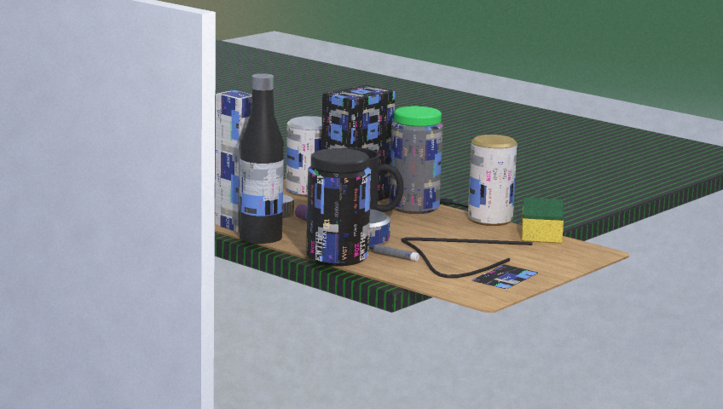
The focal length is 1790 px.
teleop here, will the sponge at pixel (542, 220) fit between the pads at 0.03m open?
no
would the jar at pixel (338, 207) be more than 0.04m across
yes
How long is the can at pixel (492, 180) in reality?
around 0.13m
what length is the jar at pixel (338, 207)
around 0.16m
